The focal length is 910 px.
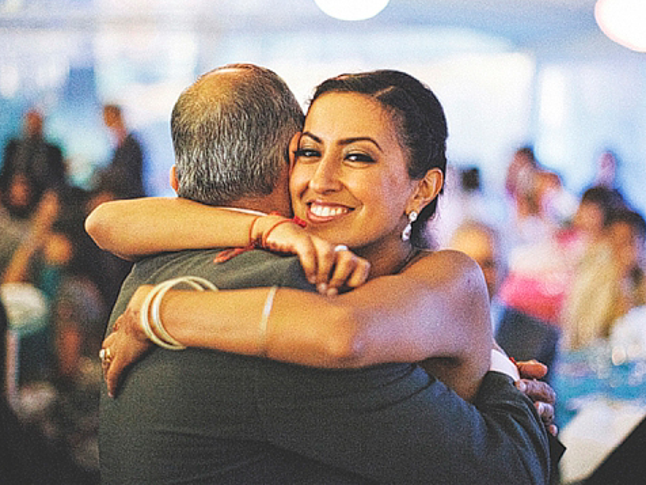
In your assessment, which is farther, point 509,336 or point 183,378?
point 509,336

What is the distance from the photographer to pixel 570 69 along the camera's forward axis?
336 inches

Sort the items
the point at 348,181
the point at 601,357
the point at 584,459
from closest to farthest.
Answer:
the point at 348,181 < the point at 584,459 < the point at 601,357

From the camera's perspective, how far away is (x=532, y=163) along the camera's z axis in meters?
6.93

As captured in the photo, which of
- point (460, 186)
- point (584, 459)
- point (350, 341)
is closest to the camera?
point (350, 341)

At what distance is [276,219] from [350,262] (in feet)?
0.52

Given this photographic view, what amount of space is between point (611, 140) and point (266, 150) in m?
7.44

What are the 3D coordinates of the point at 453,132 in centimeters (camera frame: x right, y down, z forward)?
(122, -102, 847)

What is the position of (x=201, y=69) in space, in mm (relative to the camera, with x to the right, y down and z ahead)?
(-997, -1415, 7520)

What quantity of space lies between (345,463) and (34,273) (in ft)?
15.7

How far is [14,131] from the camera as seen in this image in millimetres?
7162

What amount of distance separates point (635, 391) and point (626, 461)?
1.26 metres

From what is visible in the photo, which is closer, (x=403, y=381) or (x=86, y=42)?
(x=403, y=381)

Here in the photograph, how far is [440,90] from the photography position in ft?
27.2

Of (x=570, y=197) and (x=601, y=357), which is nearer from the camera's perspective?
(x=601, y=357)

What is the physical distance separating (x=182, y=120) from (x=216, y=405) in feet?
1.57

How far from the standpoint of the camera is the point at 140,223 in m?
1.53

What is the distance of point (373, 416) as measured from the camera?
1.24 metres

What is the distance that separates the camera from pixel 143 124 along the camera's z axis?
7.39 meters

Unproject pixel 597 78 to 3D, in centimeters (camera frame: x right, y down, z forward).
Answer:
(257, -154, 847)

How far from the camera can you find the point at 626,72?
827cm

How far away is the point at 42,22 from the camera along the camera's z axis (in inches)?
292

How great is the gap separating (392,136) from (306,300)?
0.55m
